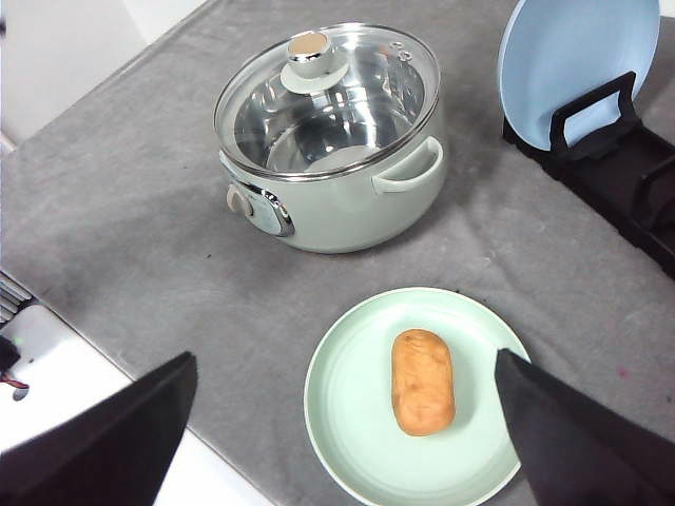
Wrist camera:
> Using a camera-centered coordinate system with x right, y up, z backward, where is the orange-brown potato, in mm?
[62, -118, -384]
